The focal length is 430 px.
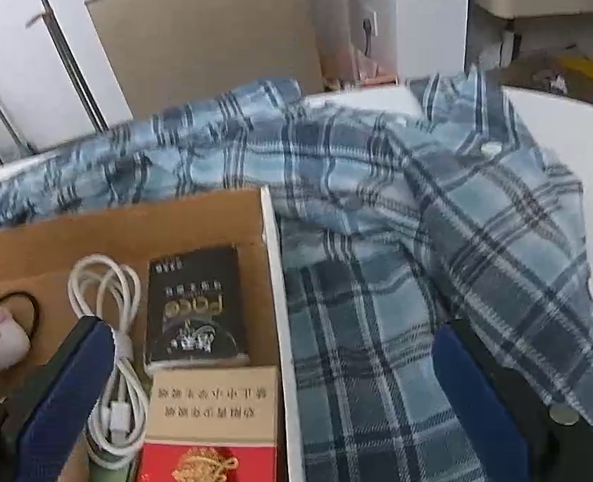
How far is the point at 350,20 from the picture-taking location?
4.797 feet

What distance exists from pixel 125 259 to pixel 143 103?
3.034ft

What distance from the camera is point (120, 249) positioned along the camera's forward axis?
0.782 feet

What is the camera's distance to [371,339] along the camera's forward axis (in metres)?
0.201

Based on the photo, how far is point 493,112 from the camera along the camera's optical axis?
0.275 m

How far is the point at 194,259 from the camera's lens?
218 mm

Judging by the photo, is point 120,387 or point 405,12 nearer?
point 120,387

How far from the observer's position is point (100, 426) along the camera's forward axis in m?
0.178

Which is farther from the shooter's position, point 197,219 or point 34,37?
point 34,37

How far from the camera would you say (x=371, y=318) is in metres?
0.207

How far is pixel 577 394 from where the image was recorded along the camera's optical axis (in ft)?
0.430

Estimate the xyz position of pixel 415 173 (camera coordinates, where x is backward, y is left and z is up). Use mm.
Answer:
(-214, -61, 34)

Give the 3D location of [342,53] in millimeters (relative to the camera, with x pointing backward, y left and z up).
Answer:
(-1351, -161, 622)

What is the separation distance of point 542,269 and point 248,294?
0.144 meters

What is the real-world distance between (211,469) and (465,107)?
0.875 ft

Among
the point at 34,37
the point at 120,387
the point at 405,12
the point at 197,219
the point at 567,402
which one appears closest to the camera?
the point at 567,402

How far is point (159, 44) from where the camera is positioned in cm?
92.4

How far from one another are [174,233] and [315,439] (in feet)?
0.435

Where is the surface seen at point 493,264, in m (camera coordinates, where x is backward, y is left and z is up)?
(-0.174, -0.085, -0.011)

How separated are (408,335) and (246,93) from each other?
0.835 feet

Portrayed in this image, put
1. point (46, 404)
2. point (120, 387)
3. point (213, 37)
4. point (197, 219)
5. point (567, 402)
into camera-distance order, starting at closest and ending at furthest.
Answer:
point (46, 404), point (567, 402), point (120, 387), point (197, 219), point (213, 37)

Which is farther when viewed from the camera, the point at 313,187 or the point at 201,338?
the point at 313,187

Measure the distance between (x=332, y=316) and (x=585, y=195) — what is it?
18.6 cm
